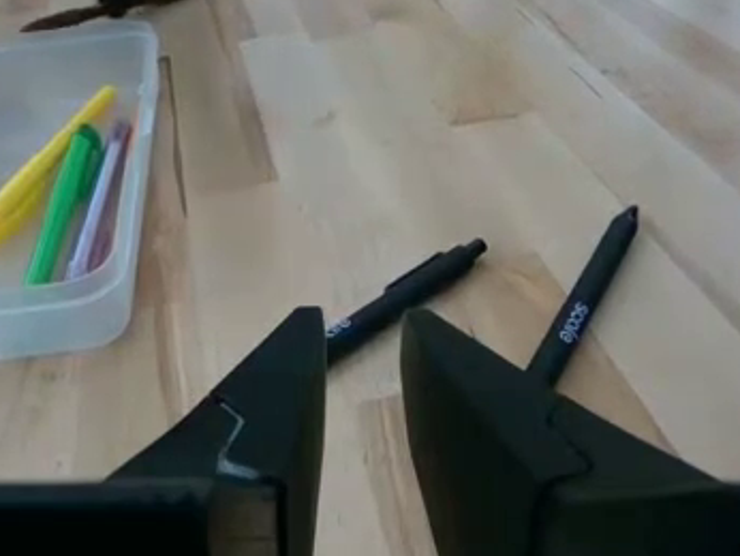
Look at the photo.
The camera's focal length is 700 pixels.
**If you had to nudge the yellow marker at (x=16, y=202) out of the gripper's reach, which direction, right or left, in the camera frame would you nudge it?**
left

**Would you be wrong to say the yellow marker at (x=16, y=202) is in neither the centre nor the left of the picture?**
yes

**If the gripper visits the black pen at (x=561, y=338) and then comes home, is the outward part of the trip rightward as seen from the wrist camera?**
yes

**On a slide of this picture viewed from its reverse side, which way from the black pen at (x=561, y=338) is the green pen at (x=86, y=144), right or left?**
right

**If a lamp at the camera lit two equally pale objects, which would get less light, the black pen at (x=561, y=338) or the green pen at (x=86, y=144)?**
the green pen

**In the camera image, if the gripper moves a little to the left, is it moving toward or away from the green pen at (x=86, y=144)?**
toward

